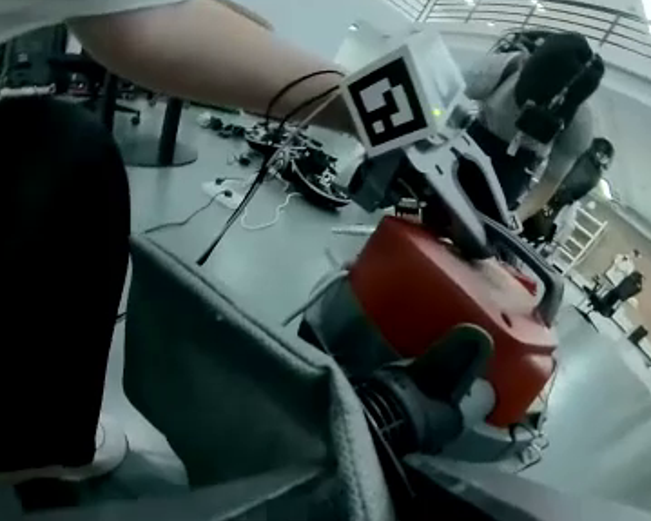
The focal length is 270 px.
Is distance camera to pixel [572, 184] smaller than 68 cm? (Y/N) N
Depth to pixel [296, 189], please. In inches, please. Looks like 64.3 in.
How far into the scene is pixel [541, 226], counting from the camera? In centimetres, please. Roughly 152.5 cm from the viewpoint.
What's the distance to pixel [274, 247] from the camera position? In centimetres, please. Depth: 102.3 cm.
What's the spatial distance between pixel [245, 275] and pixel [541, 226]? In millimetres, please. 1851 mm or so.
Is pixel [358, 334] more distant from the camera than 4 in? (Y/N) Y
